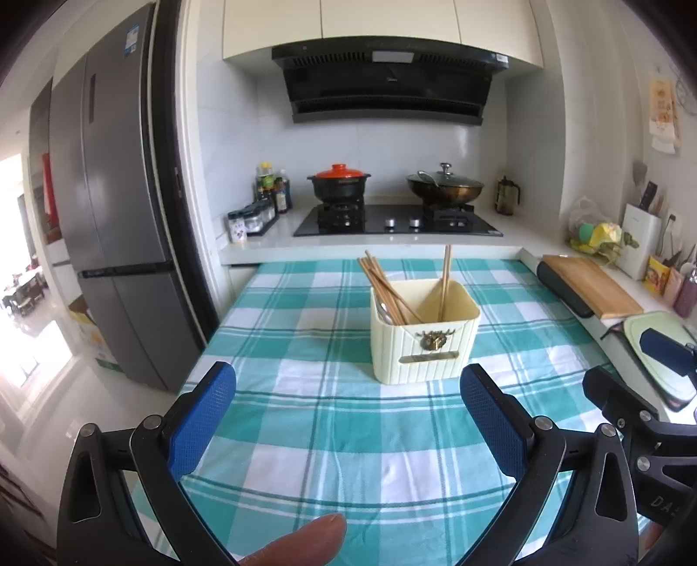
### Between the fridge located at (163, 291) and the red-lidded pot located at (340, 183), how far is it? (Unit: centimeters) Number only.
79.1

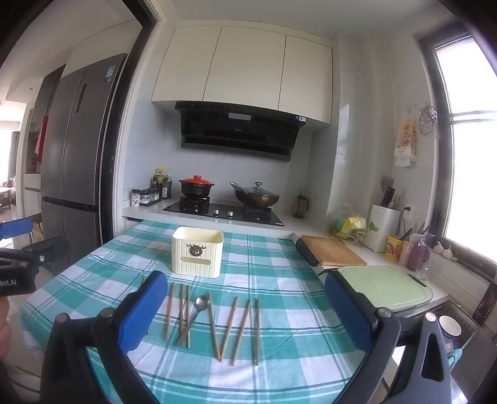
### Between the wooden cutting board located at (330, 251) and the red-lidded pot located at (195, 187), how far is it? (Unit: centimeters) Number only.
90.9

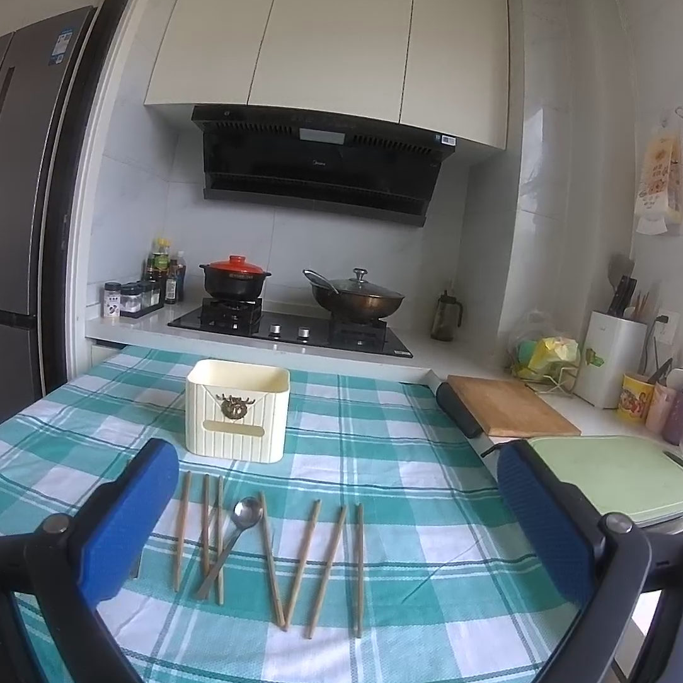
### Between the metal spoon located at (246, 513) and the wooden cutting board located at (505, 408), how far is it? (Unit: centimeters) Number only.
56.2

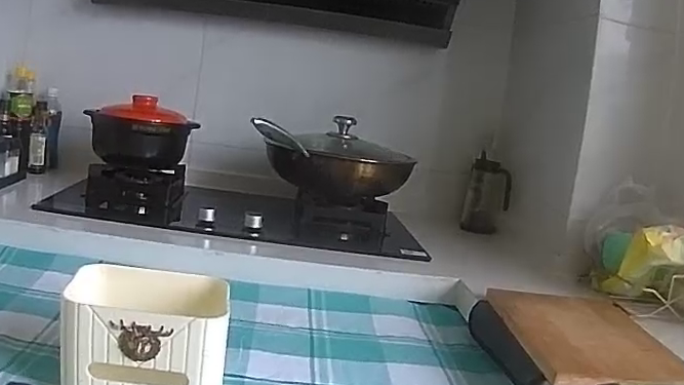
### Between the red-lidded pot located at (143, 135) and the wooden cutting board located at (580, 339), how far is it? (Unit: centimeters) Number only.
89.9

